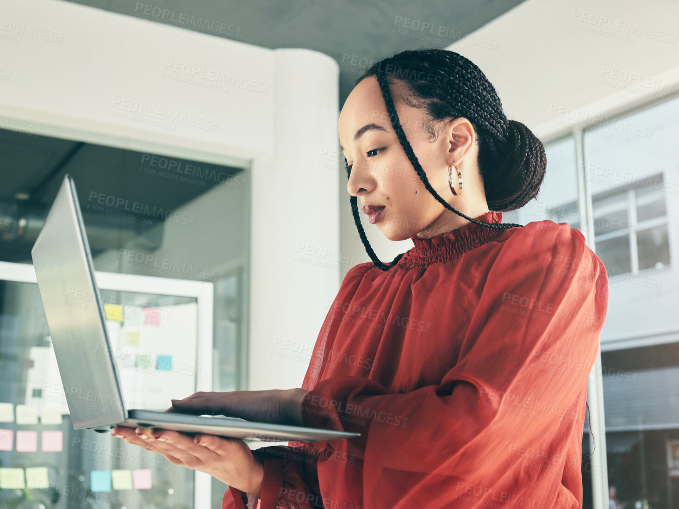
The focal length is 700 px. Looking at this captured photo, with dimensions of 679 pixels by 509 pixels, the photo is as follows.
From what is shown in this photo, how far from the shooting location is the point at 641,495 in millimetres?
3254

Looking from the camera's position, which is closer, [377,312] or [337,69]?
[377,312]

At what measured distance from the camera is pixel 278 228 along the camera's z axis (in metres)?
4.20

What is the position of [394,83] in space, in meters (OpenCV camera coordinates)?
(0.08, -0.24, 0.99)

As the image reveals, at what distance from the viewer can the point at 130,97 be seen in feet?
13.0

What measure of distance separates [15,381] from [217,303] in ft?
3.81

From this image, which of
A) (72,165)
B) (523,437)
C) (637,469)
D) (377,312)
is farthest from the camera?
(72,165)

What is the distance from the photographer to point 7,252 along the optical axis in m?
3.55

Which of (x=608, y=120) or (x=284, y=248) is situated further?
(x=284, y=248)

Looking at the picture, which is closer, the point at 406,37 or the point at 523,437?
the point at 523,437

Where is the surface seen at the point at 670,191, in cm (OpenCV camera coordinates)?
(156, -30, 325)

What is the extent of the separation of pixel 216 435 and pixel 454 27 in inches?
151

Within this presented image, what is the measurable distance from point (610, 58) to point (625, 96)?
0.20 meters

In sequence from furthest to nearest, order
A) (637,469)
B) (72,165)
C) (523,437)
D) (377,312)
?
1. (72,165)
2. (637,469)
3. (377,312)
4. (523,437)

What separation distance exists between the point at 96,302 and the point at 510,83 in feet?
11.7

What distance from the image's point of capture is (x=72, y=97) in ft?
12.5

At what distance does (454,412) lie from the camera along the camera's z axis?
0.71 m

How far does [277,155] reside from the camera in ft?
14.1

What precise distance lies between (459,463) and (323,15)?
3.67 metres

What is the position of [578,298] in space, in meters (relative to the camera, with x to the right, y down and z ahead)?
(0.27, 0.05, 0.79)

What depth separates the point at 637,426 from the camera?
3322mm

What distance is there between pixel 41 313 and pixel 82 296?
3162mm

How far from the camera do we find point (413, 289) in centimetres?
96
